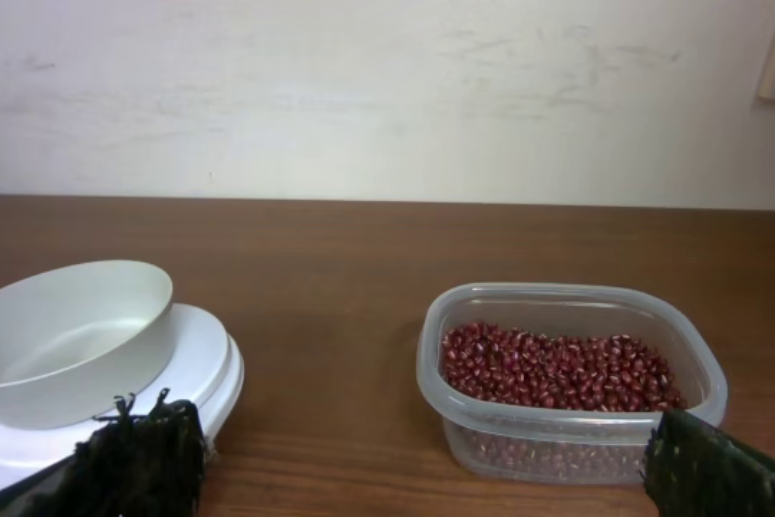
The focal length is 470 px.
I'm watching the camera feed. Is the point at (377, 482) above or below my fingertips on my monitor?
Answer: below
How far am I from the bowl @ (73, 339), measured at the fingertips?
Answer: 0.331m
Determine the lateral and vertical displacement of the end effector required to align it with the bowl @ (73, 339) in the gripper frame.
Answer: 0.247m to the left and 0.111m down
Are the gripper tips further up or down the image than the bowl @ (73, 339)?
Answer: down
